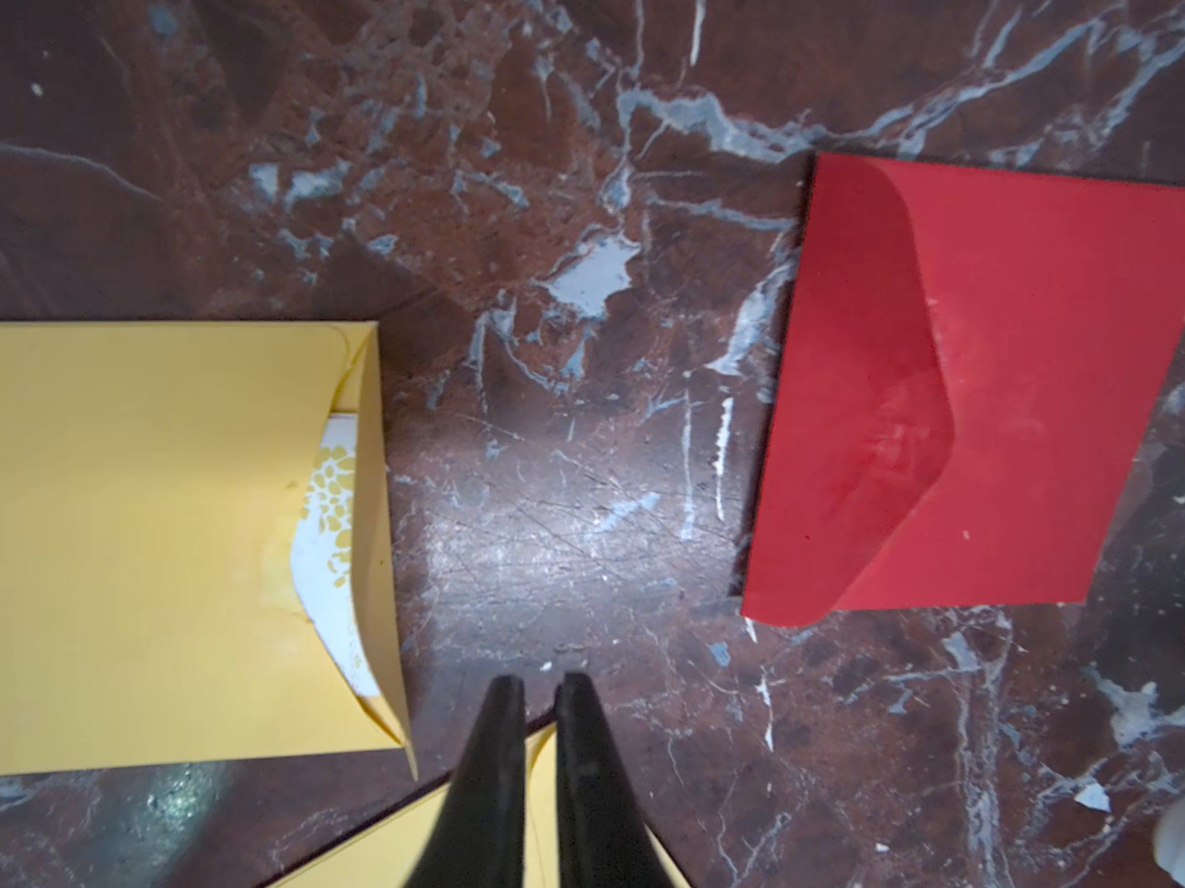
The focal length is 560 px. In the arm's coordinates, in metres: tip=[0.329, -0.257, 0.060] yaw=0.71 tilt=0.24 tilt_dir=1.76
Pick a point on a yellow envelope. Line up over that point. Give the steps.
Yellow envelope: at (88, 464)
Where the gripper would land: (518, 545)
Offset right in the picture ~ -0.097 m
Offset up in the picture ~ 0.025 m
Picture right, in the arm's axes = (cos(yaw), sin(yaw)) = (cos(0.71), sin(0.71)) = (0.758, 0.652)
Picture up, in the arm's axes = (-sin(yaw), cos(yaw)) = (-0.652, 0.758)
Move = offset right * picture right + offset up * picture up = -0.097 * (0.758, 0.652) + 0.025 * (-0.652, 0.758) = (-0.090, -0.044) m
New position = tip + move = (0.329, -0.257) + (-0.090, -0.044) = (0.239, -0.301) m
Length of the move = sqrt((-0.090)**2 + (-0.044)**2) = 0.100 m
Lined up before moving (within 0.02 m)? 0.100 >= 0.02, so no
